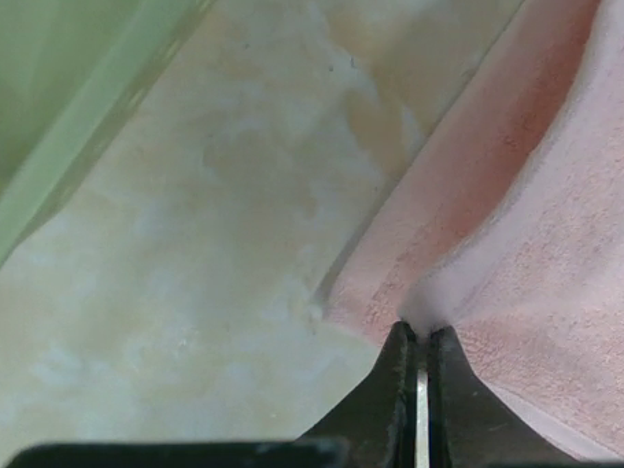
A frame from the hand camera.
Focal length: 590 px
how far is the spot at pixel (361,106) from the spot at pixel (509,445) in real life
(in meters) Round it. roughly 0.13 m
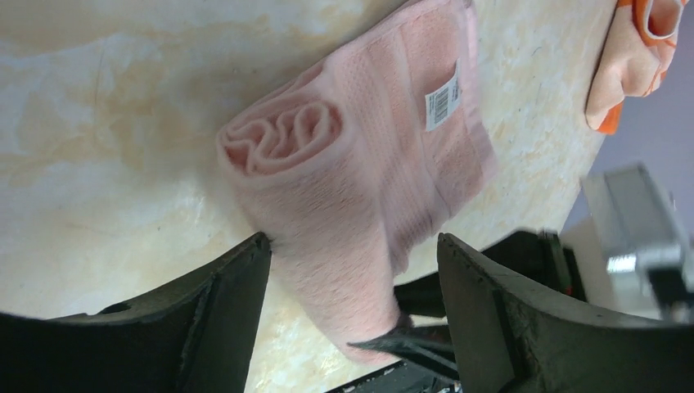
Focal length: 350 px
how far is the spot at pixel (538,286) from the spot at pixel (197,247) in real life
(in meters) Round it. roughly 0.16 m
